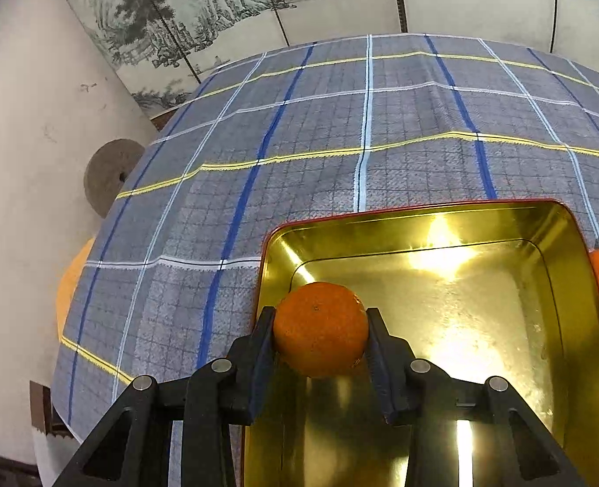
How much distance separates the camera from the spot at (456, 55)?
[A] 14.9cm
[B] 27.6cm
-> B
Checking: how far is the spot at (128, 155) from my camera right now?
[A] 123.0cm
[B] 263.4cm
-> A
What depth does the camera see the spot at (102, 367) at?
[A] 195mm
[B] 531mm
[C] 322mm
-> A
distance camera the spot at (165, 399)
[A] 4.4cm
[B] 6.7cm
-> B
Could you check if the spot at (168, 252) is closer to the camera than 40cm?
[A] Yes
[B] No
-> A
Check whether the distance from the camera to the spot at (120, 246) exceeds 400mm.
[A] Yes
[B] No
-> B
